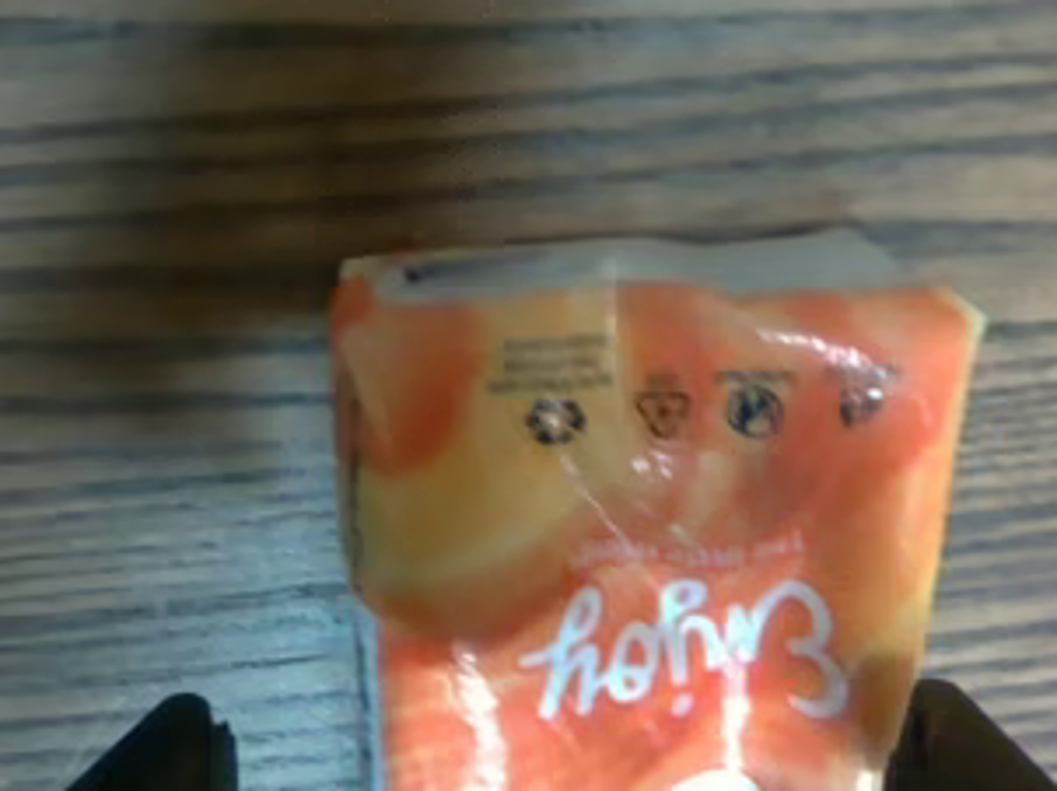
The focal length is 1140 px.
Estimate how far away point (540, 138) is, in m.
0.11
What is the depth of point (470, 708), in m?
0.09
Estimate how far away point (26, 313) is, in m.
0.11
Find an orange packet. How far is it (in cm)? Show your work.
Pixel: (656, 414)
Endpoints: (362, 609), (925, 609)
Size in the image = 925 - 362 = 563 px
Physical size ≈ 4.7 cm
Distance = focal length × physical size / size in the image = 1140 × 4.7 / 563 = 9.5 cm
